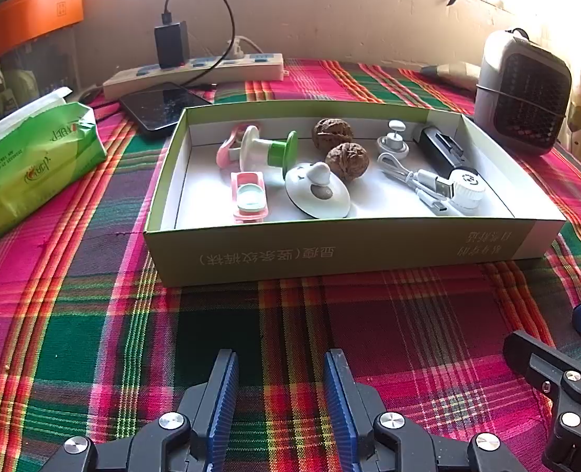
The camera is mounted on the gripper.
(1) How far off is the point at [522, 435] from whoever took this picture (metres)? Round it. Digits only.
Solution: 0.09
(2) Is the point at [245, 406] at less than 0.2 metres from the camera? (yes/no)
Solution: Yes
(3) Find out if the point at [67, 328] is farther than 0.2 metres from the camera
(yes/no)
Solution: No
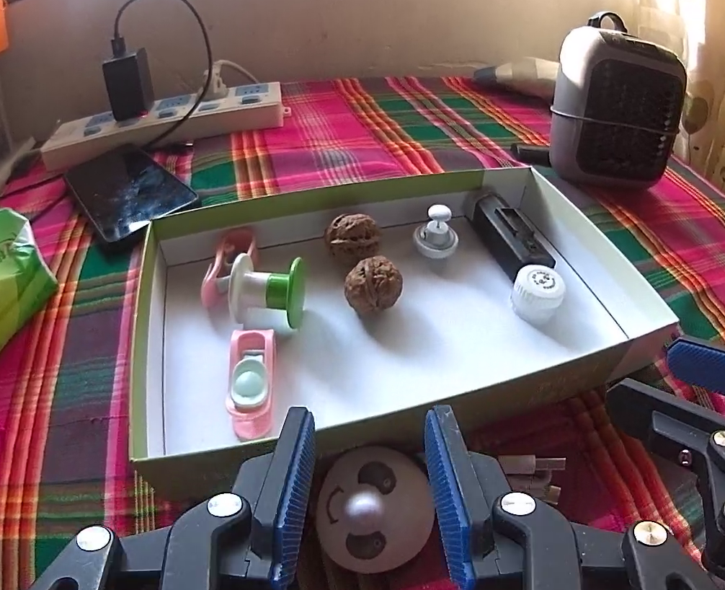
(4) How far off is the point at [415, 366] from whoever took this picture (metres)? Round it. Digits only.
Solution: 0.20
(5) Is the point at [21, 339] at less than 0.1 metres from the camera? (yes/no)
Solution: No
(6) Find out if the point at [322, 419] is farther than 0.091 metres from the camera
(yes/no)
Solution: Yes
